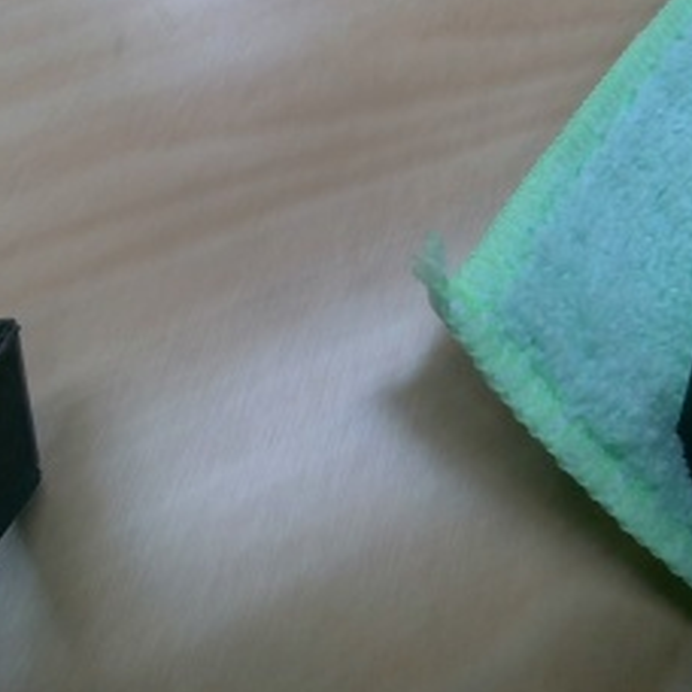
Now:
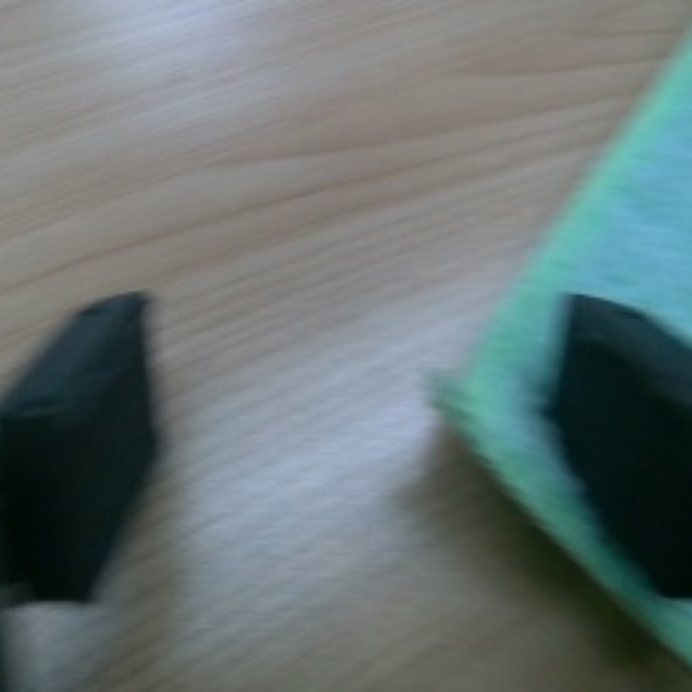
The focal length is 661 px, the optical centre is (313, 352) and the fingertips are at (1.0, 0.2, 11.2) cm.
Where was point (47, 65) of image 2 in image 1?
out of view
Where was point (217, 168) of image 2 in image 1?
[157, 146]
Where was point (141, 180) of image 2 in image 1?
[75, 160]
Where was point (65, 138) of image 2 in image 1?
out of view
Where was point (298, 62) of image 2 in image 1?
[254, 23]
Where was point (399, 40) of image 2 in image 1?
out of view
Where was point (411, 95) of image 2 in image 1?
[376, 60]
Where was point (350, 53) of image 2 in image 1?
[312, 12]
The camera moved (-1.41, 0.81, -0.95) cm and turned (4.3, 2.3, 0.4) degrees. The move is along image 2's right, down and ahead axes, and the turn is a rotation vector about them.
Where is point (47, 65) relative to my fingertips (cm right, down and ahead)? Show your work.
In image 1: out of view, so can't triangulate
Depth ≈ 14.3 cm
Right of the camera = (x - centre x) · depth / focal length = (47 - 313) · 14.3 / 661 = -5.8 cm
Down from the camera = (y - centre y) · depth / focal length = (65 - 352) · 14.3 / 661 = -6.2 cm
From the fingertips = (right, down, depth) - fingertips = (-5.8, -6.2, 14.3) - (1.0, 0.2, 11.2) = (-6.8, -6.4, 3.1) cm
If I closed now, would that point be between the fingertips? no
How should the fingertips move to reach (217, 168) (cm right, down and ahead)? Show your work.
In image 1: (157, 146)
Lens distortion: small
Corrected for the turn = (157, 146) rotated by (-4.3, -2.3, -0.4) degrees = (131, 199)
Parallax in x = 131 - 217 = -86 px
Pixels from centre = 131 - 313 = -182 px
Depth = (focal length · move right - pixels from centre · move ahead) / parallax = (661 · (-1.41) - (-182) · (-0.95)) / (-86) = (-932.01 - 172.9) / (-86) = -1104.91 / (-86) = 12.8 cm
Right of the camera = (x - centre x) · depth / focal length = (217 - 313) · 12.8 / 661 = -1.9 cm
Down from the camera = (y - centre y) · depth / focal length = (168 - 352) · 12.8 / 661 = -3.6 cm
From the fingertips = (right, down, depth) - fingertips = (-1.9, -3.6, 12.8) - (1.0, 0.2, 11.2) = (-2.9, -3.8, 1.6) cm
If I closed now, would that point be between the fingertips? no
